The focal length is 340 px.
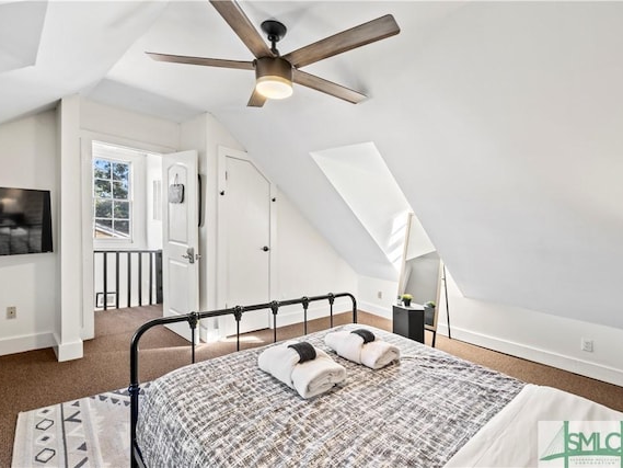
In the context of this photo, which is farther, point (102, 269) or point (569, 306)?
point (102, 269)

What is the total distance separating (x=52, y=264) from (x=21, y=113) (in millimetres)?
1436

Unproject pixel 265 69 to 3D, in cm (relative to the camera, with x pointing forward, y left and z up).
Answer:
(174, 24, 86)

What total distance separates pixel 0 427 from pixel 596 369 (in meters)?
4.51

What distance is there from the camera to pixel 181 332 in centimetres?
375

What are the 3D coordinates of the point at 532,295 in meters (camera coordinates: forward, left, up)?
(3.19, -2.05, -0.57)

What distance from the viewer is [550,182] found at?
221cm

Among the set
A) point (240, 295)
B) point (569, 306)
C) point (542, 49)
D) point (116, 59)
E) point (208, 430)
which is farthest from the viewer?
point (240, 295)

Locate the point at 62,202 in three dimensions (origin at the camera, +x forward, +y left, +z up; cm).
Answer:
(296, 225, 29)

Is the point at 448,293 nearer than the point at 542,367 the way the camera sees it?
No

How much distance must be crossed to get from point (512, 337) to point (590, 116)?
97.6 inches

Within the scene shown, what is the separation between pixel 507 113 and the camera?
79.3 inches

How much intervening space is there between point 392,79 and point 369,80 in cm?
16

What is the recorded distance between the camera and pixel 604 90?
5.49 feet

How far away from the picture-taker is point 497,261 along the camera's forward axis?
3.09m

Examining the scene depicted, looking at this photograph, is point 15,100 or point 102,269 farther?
point 102,269

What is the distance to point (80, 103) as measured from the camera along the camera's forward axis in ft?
10.6

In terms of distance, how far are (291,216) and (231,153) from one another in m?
1.13

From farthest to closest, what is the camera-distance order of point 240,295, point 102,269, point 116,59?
point 102,269 → point 240,295 → point 116,59

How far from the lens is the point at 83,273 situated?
3.42 meters

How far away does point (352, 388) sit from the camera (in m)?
1.48

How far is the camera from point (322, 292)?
187 inches

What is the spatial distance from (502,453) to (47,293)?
392 centimetres
